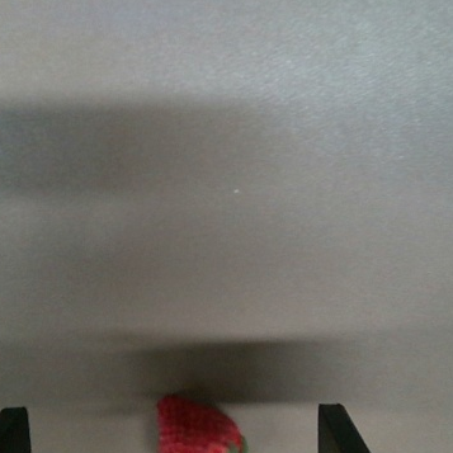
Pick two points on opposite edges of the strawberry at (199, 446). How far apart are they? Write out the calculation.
Real size: about 3.3 cm
Edges: (158, 448), (246, 445)
Apparent size = sqrt((246 - 158)^2 + (448 - 445)^2) = 88 px
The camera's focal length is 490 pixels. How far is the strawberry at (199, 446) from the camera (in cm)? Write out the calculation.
Distance = focal length * real size / apparent size = 490 * 3.3 / 88 = 18.4 cm
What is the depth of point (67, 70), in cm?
16.2
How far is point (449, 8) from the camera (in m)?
0.16
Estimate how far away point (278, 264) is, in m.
0.18
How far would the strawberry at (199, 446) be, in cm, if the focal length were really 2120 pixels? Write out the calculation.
Distance = focal length * real size / apparent size = 2120 * 3.3 / 88 = 79.5 cm
